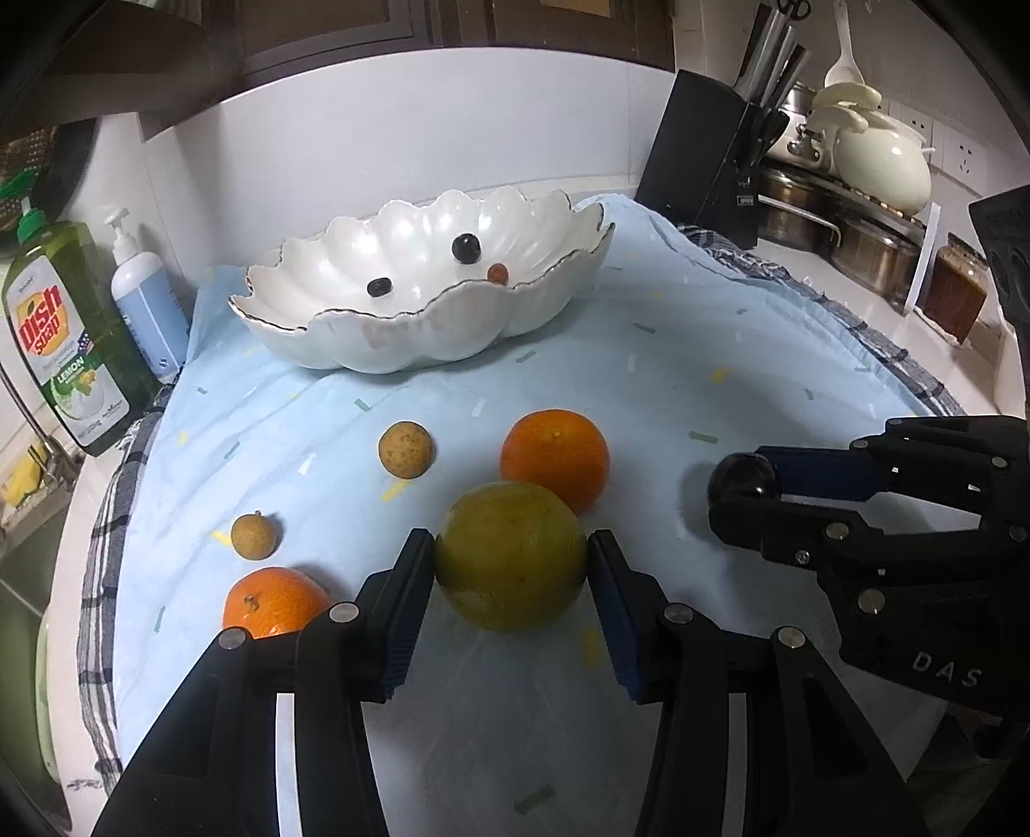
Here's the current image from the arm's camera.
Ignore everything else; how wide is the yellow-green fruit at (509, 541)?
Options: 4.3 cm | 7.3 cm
4.3 cm

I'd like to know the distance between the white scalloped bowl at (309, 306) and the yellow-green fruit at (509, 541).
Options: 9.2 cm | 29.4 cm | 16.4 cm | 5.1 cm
29.4 cm

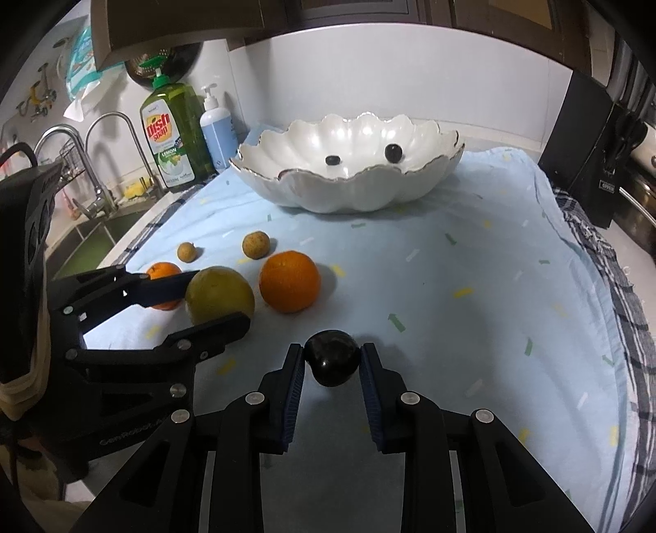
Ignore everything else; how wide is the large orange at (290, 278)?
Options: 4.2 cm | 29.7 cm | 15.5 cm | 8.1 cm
4.2 cm

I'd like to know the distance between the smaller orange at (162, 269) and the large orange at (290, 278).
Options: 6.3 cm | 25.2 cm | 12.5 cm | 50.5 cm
12.5 cm

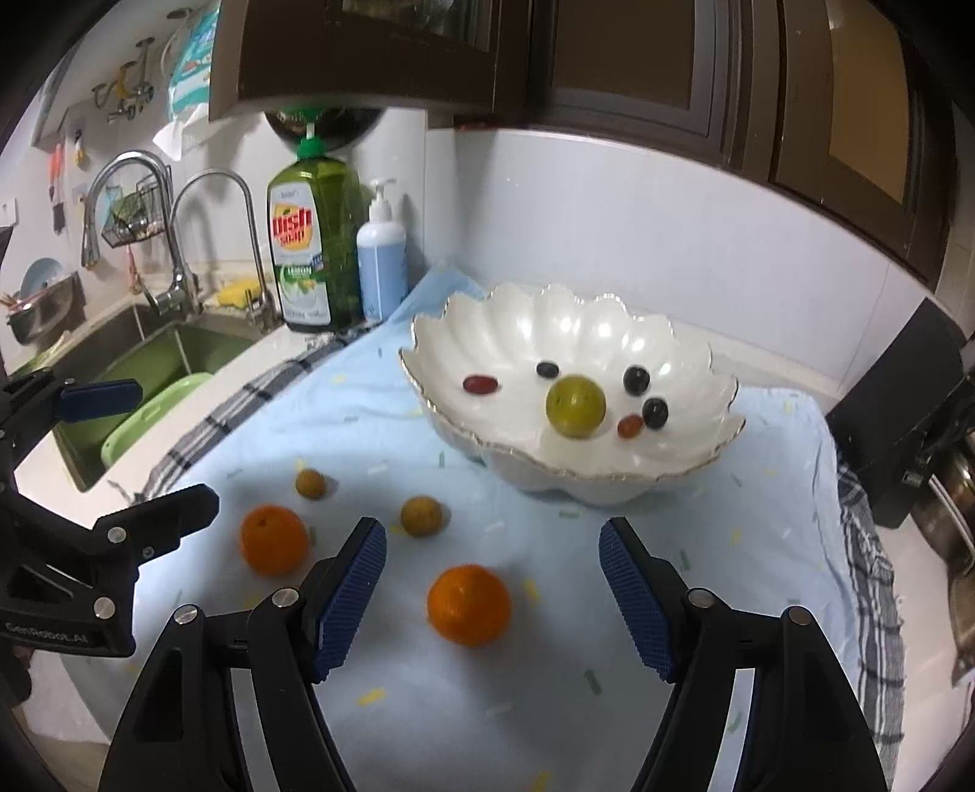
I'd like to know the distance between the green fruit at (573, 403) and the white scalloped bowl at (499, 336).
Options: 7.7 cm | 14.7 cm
14.7 cm

